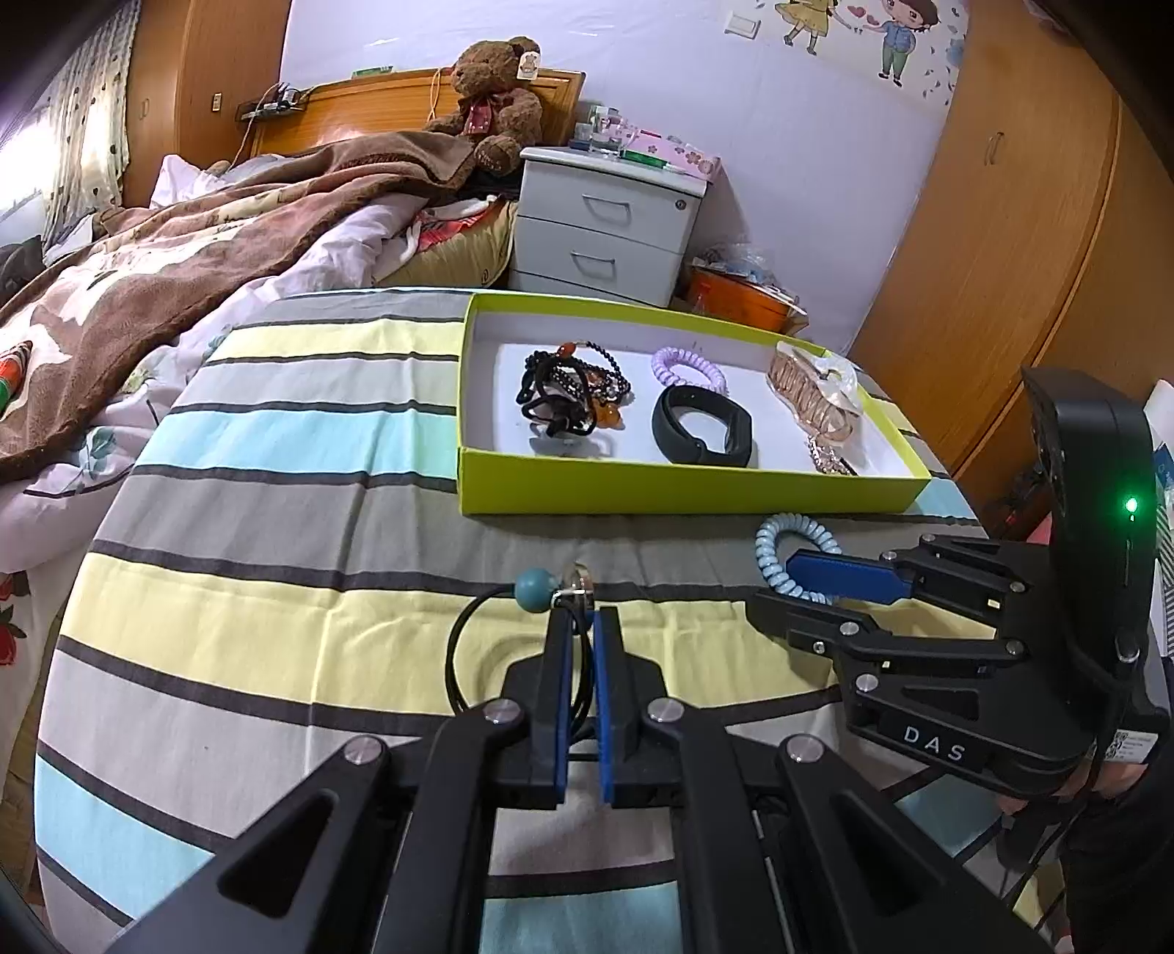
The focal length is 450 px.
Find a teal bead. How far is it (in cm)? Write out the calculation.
Pixel: (536, 584)
Edge pixels: (525, 610), (544, 569)
Size in the image = √((544 - 525)² + (610 - 569)²) = 45 px
Real size ≈ 1.4 cm
Distance from the camera = focal length × real size / size in the image = 450 × 1.4 / 45 = 14.0 cm
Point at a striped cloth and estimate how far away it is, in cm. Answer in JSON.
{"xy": [283, 564], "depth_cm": 14.7}
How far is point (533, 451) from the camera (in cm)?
20.4
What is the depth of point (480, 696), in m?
0.134
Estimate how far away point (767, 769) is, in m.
0.065
